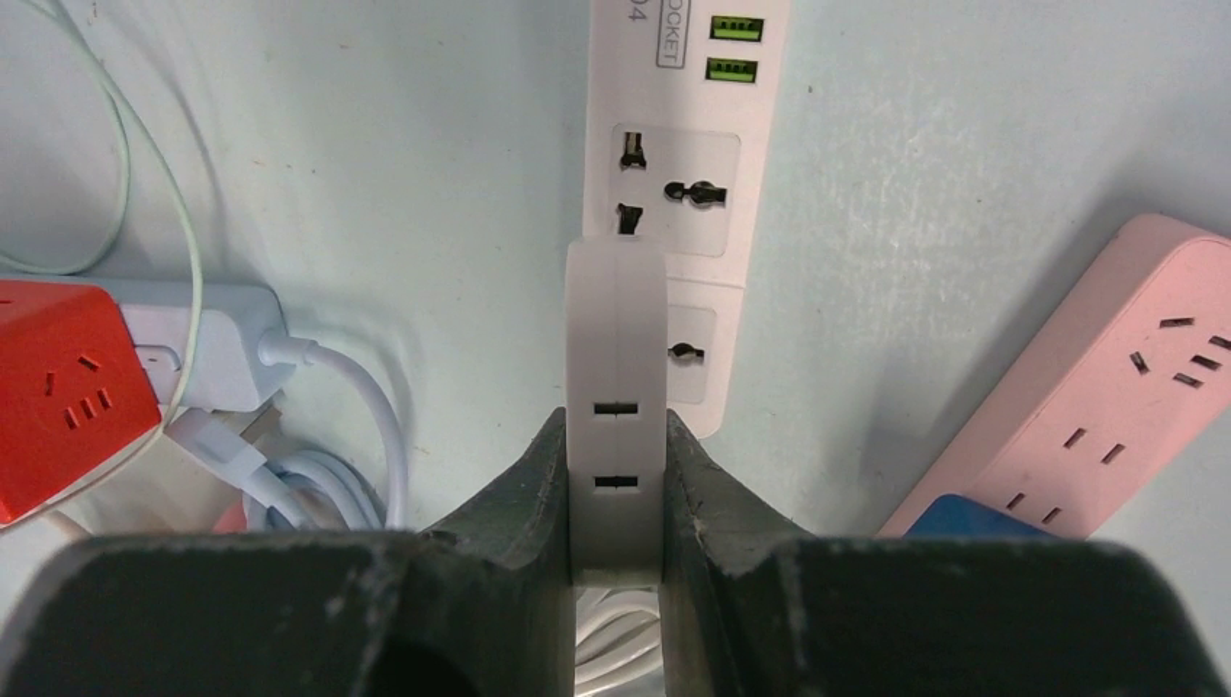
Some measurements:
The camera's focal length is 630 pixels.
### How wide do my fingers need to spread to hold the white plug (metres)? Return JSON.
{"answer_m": 0.017}

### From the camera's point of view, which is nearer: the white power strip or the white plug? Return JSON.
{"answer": "white plug"}

